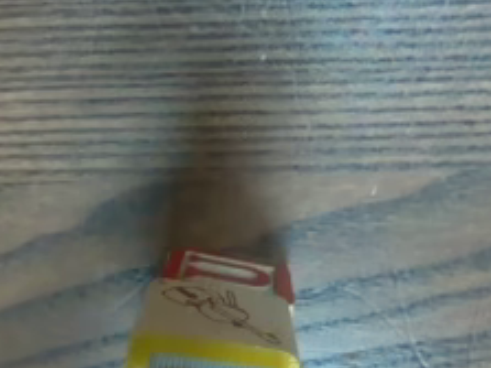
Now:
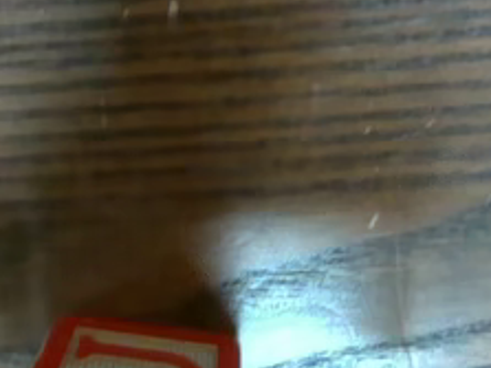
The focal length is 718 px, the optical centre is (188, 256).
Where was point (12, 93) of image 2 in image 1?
[162, 101]
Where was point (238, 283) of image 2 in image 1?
[289, 229]
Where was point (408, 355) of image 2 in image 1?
[394, 284]
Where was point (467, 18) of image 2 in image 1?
[428, 72]
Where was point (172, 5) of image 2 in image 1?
[263, 56]
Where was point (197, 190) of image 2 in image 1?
[268, 167]
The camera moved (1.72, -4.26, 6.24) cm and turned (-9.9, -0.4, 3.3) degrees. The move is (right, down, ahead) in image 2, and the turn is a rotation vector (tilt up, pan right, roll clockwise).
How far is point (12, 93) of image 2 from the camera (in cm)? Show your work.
Same point in image 1: (162, 101)
Lens distortion: small
Corrected for the turn = (162, 101) rotated by (9.9, 0.4, -3.3) degrees = (153, -33)
Shift in x = 153 - 12 = 141 px
Pixels from centre = 153 - 188 = -35 px
Depth = (focal length * move right - pixels from centre * move ahead) / shift = (718 * 1.72 - (-35) * 6.24) / 141 = (1234.96 - (-218.4)) / 141 = 1453.36 / 141 = 10.3 cm
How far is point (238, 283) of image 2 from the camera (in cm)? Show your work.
Same point in image 1: (289, 229)
Lens distortion: small
Corrected for the turn = (289, 229) rotated by (9.9, 0.4, -3.3) degrees = (291, 97)
Shift in y = 97 - 283 = -186 px
Pixels from centre = 97 - 256 = -159 px
Depth = (focal length * move down - pixels from centre * move ahead) / shift = (718 * (-4.26) - (-159) * 6.24) / (-186) = (-3058.68 - (-992.16)) / (-186) = -2066.52 / (-186) = 11.1 cm
